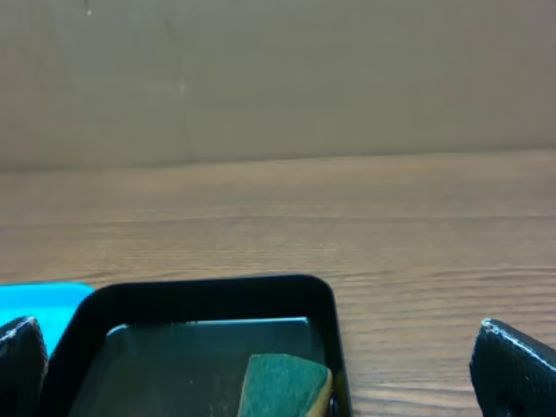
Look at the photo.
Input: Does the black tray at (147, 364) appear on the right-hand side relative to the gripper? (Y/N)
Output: N
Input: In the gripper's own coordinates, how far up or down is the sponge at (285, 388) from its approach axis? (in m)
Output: The gripper's vertical error to the sponge at (285, 388), expressed in its own frame, is 0.15 m down.
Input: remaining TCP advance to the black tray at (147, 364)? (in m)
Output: The black tray at (147, 364): 0.16 m.
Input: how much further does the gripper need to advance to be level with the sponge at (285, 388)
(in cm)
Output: Looks like 11 cm.
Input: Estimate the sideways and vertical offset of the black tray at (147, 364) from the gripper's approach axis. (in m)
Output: It's 0.08 m to the left and 0.18 m down in the gripper's frame.
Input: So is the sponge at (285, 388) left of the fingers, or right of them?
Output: Right, as far as I can tell.
